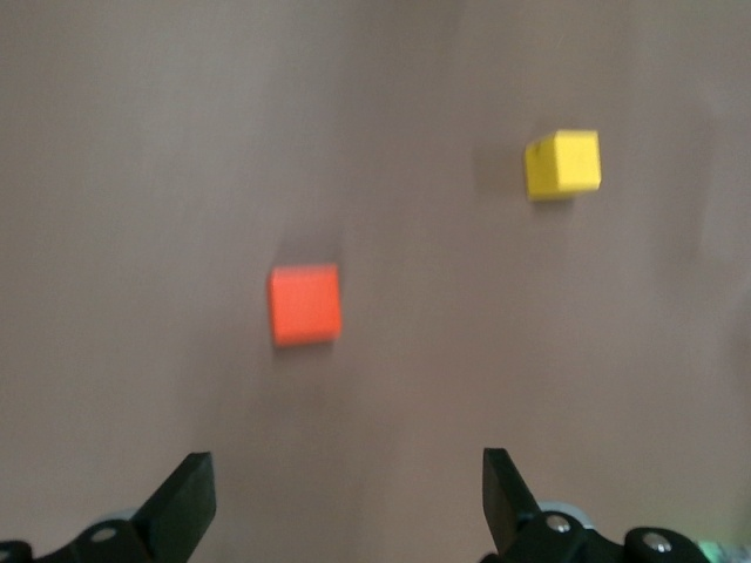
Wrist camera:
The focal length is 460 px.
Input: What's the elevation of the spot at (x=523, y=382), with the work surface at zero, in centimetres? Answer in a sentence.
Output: Its height is 0.0 centimetres.
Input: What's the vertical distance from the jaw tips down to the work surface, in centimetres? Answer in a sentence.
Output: I'd estimate 22.4 centimetres.
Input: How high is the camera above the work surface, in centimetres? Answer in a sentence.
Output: It's 38.5 centimetres up.
